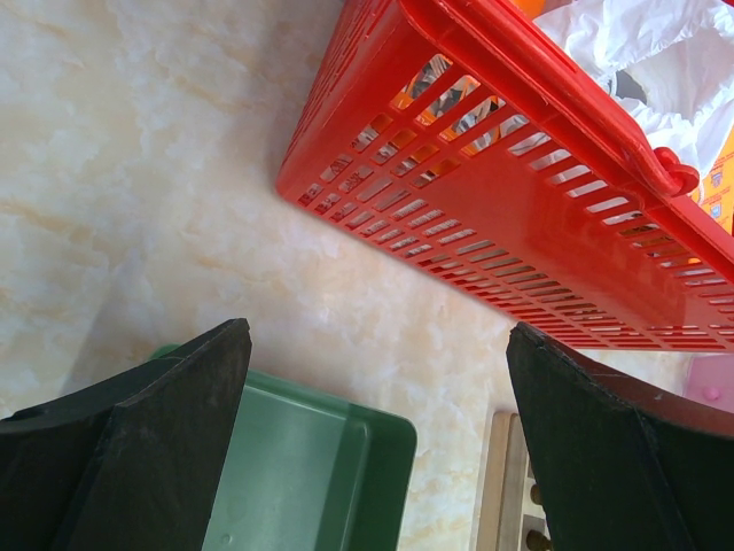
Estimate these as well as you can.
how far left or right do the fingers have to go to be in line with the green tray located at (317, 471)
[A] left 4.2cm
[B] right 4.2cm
[A]
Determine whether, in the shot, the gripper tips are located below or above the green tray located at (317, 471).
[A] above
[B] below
[A]
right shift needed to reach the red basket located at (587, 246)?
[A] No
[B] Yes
[B]
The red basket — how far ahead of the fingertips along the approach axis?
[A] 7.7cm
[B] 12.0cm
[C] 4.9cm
[B]
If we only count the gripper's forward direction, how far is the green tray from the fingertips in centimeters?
1.9cm
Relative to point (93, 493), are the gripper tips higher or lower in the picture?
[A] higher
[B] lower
[A]
